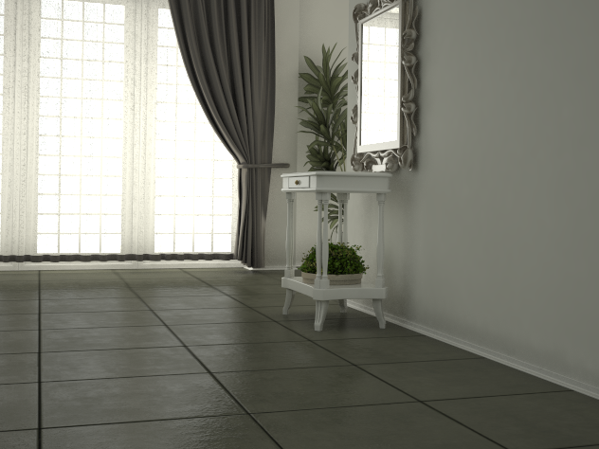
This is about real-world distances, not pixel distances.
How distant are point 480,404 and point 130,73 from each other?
524 cm

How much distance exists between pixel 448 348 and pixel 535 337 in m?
0.59

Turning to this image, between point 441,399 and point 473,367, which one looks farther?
point 473,367

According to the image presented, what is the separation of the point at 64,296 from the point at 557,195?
3.49 metres

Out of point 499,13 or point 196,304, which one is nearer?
point 499,13

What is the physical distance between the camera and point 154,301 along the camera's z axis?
17.4ft

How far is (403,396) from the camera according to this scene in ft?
9.40

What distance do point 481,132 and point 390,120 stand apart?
0.87 m

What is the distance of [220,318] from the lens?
461 centimetres

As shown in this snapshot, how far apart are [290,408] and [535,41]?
1716 mm

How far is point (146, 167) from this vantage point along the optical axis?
23.9ft

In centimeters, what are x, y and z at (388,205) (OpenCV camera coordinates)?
(50, -11, 466)

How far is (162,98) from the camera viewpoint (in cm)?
724

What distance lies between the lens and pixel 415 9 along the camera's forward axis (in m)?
4.24

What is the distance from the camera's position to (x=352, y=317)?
4.70m

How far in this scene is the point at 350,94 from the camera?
5235 millimetres

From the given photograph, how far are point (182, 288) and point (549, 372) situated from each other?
3405 millimetres

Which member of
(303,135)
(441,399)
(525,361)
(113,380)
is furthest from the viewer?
(303,135)

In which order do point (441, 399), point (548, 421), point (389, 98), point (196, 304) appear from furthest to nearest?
point (196, 304), point (389, 98), point (441, 399), point (548, 421)

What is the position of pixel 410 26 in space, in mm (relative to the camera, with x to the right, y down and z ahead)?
(588, -1043, 4366)

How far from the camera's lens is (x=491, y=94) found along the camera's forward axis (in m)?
3.57

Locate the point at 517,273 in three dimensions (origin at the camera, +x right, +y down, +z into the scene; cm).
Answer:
(88, 20, 338)

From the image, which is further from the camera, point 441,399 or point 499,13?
point 499,13
